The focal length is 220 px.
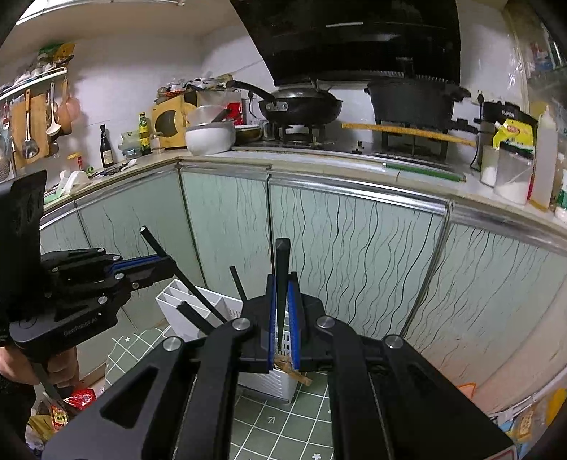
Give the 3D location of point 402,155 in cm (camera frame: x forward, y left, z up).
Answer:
(52.8, -33.2, 20.5)

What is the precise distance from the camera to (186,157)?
2.467ft

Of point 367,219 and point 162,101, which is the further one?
point 162,101

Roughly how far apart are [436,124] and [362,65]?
1.546 ft

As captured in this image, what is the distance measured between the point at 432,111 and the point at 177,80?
4.039ft

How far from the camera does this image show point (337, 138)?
0.97 metres

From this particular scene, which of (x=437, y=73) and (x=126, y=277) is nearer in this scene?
(x=126, y=277)

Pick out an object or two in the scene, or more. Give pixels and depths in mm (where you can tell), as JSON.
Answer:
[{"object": "green tiled floor", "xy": [282, 430]}, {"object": "holder", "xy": [195, 300]}, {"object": "wok", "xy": [300, 104], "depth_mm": 635}, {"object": "bench", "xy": [318, 156], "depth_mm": 544}, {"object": "pot", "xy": [415, 100], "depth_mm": 454}]

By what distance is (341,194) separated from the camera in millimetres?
476

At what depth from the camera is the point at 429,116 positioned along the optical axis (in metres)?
0.46

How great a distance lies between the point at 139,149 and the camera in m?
1.00

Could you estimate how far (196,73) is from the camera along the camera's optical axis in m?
1.19

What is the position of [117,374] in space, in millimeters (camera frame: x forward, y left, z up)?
(306, 367, -323)

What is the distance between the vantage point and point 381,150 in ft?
1.93

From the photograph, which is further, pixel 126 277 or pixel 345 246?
pixel 345 246

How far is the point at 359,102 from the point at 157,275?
1021 mm

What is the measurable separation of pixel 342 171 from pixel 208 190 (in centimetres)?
48.3

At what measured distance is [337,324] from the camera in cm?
7.9
